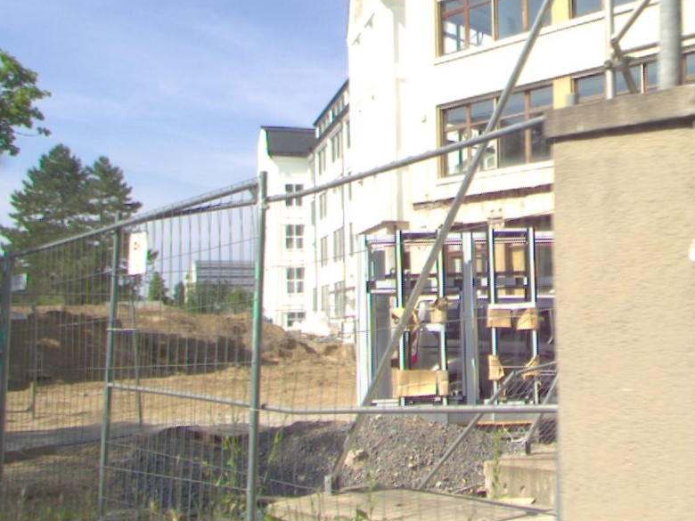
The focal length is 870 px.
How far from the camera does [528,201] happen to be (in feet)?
91.0

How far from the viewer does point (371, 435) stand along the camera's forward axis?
8.52 meters

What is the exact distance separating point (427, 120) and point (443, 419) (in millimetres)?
22763

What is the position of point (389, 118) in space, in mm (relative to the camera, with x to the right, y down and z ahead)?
(2235, -6787, 44147)

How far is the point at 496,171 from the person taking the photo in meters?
29.2

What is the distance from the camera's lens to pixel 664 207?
7.24 ft

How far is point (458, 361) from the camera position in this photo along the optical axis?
12.3 m

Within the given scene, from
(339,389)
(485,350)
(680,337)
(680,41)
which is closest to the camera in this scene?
(680,337)

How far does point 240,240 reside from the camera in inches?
159

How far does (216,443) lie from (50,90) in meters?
19.1

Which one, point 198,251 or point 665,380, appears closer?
point 665,380

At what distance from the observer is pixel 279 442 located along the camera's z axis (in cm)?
1008

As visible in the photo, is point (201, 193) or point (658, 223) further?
point (201, 193)

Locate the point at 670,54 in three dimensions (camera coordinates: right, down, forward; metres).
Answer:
(0.95, -0.59, 2.48)

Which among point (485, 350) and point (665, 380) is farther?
point (485, 350)

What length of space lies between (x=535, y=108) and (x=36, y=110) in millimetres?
15998

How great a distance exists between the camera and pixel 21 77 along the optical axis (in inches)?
1077

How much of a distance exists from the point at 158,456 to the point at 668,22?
7.96 metres

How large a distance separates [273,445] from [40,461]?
2.50m

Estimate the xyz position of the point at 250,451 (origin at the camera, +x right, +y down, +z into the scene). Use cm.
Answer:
(-101, 202, 997)

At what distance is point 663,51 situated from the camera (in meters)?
2.47

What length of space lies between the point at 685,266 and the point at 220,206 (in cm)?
263

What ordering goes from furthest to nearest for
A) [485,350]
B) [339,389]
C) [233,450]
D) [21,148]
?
[21,148], [339,389], [485,350], [233,450]
